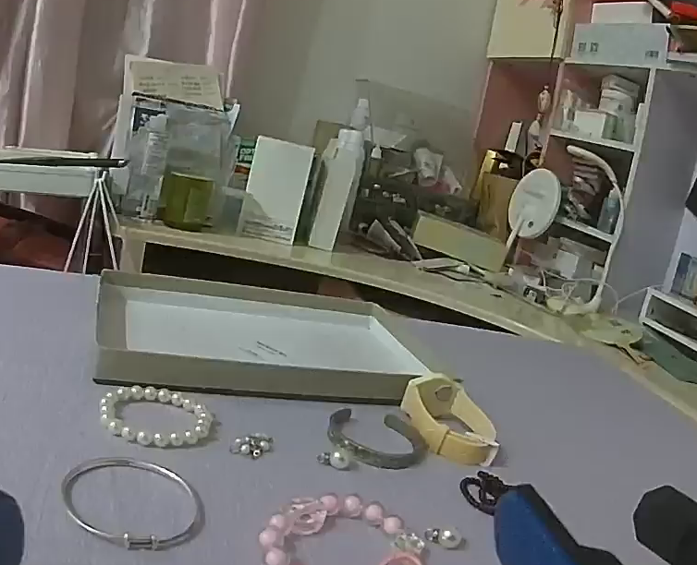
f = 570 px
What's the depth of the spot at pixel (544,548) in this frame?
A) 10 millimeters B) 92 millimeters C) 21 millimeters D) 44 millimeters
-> B
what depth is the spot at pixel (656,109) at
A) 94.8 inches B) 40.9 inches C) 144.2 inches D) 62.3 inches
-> B
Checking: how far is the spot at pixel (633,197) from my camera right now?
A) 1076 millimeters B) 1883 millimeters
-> A
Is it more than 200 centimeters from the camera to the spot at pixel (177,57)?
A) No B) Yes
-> A
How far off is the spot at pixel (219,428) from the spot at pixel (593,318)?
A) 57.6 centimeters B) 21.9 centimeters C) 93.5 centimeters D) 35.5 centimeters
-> C
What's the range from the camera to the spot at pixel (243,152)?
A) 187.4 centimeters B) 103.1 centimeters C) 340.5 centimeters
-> B
